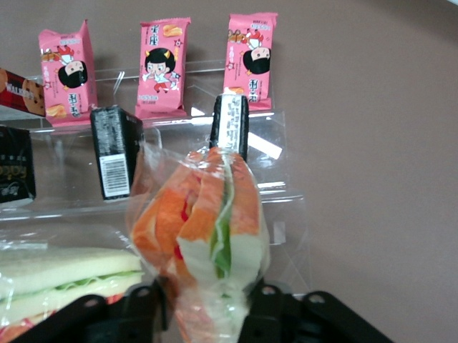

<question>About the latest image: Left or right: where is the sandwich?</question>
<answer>left</answer>
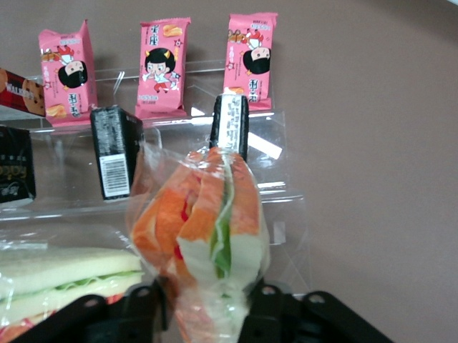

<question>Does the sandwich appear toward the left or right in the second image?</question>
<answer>left</answer>
